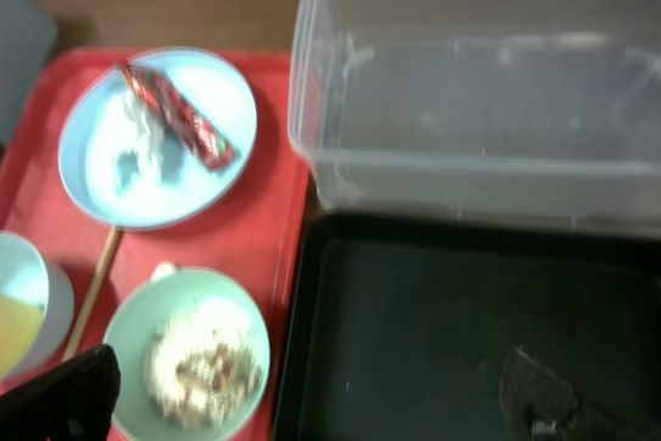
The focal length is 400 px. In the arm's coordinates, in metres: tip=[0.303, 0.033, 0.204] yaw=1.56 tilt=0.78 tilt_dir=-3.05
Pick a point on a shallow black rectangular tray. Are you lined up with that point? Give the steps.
Shallow black rectangular tray: at (425, 295)
Spot straight below the gripper: (339, 363)
Offset right in the picture ≈ 0.065 m
Offset up in the picture ≈ 0.048 m
Picture right, in the arm's axes = (cos(yaw), sin(yaw)) = (cos(1.56), sin(1.56)) = (0.011, 1.000)
Picture up, in the arm's axes = (-sin(yaw), cos(yaw)) = (-1.000, 0.011)
Move = offset right × picture right + offset up × picture up = 0.065 × (0.011, 1.000) + 0.048 × (-1.000, 0.011) = (-0.047, 0.066) m
Goal = tip + move = (0.303, 0.033) + (-0.047, 0.066) = (0.256, 0.099) m
Length of the move = √((-0.047)² + 0.066²) = 0.081 m
Lined up (within 0.02 m)? 0.081 ≥ 0.02, so no
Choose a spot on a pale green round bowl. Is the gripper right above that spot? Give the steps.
Pale green round bowl: at (196, 288)
Spot straight below the gripper: (339, 363)
Offset right in the picture ≈ -0.104 m
Offset up in the picture ≈ 0.052 m
Picture right, in the arm's axes = (cos(yaw), sin(yaw)) = (cos(1.56), sin(1.56)) = (0.011, 1.000)
Picture up, in the arm's axes = (-sin(yaw), cos(yaw)) = (-1.000, 0.011)
Move = offset right × picture right + offset up × picture up = -0.104 × (0.011, 1.000) + 0.052 × (-1.000, 0.011) = (-0.053, -0.103) m
Goal = tip + move = (0.303, 0.033) + (-0.053, -0.103) = (0.250, -0.070) m
Length of the move = √((-0.053)² + (-0.103)²) = 0.116 m
Lined up (within 0.02 m)? 0.116 ≥ 0.02, so no
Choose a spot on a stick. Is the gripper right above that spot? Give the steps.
Stick: at (114, 234)
Spot straight below the gripper: (339, 363)
Offset right in the picture ≈ -0.196 m
Offset up in the picture ≈ 0.105 m
Picture right, in the arm's axes = (cos(yaw), sin(yaw)) = (cos(1.56), sin(1.56)) = (0.011, 1.000)
Picture up, in the arm's axes = (-sin(yaw), cos(yaw)) = (-1.000, 0.011)
Move = offset right × picture right + offset up × picture up = -0.196 × (0.011, 1.000) + 0.105 × (-1.000, 0.011) = (-0.107, -0.195) m
Goal = tip + move = (0.303, 0.033) + (-0.107, -0.195) = (0.196, -0.162) m
Length of the move = √((-0.107)² + (-0.195)²) = 0.222 m
Lined up (within 0.02 m)? 0.222 ≥ 0.02, so no
